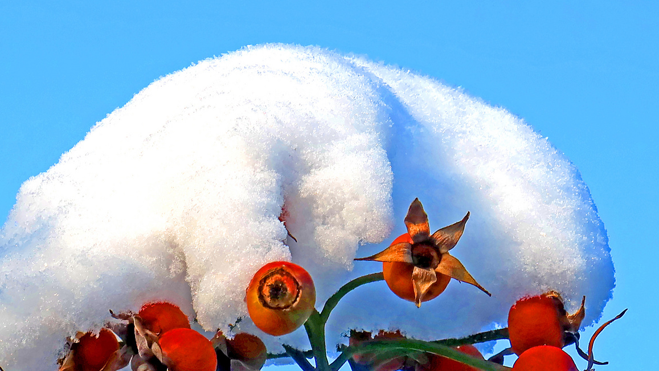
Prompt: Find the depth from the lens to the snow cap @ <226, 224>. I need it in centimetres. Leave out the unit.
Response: 23.7

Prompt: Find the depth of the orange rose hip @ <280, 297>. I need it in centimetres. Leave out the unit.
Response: 22.8

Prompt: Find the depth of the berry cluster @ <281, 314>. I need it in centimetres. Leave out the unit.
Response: 23.0

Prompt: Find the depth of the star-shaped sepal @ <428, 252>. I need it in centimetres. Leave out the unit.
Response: 23.6

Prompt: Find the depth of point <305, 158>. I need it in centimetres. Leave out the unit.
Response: 25.0

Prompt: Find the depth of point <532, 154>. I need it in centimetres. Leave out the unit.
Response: 28.1

